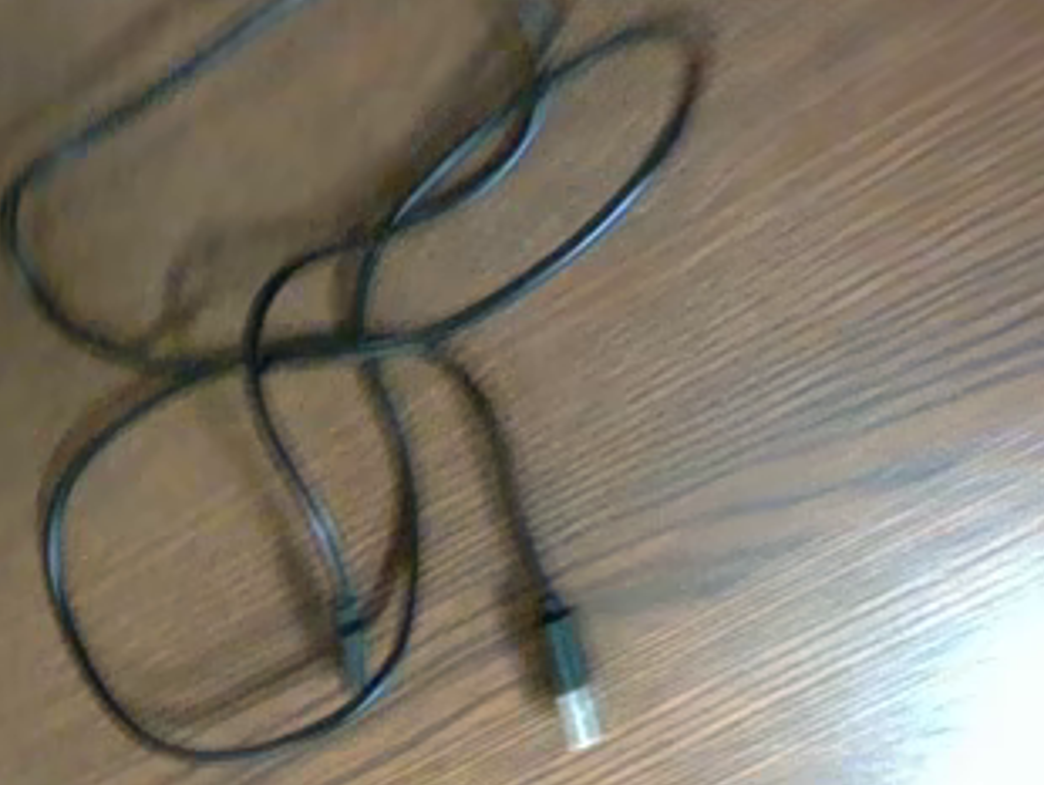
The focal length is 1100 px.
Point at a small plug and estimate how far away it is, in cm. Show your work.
Pixel: (557, 618)
Edges: (556, 602), (585, 748)
Span in the image = √((585 - 556)² + (748 - 602)²) = 149 px
Real span ≈ 3.4 cm
Distance = focal length × real span / span in the image = 1100 × 3.4 / 149 = 25.1 cm
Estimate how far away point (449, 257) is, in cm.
23.9
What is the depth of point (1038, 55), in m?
0.227
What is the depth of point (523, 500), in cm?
24.3
